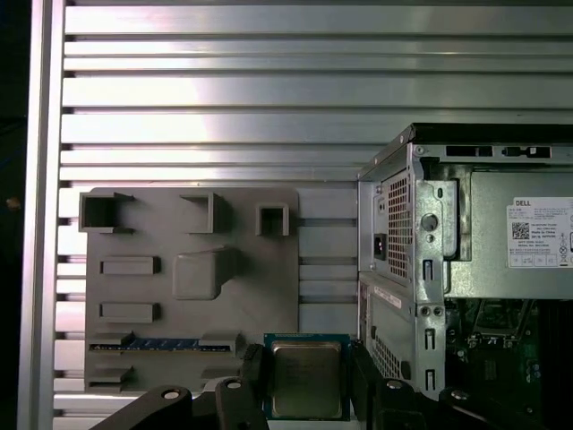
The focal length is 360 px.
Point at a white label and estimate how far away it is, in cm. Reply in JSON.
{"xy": [540, 221], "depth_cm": 21.1}
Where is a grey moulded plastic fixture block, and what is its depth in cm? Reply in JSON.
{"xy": [271, 219], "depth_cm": 35.4}
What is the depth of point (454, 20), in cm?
37.7
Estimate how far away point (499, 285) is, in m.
0.209
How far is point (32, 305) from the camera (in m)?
0.370
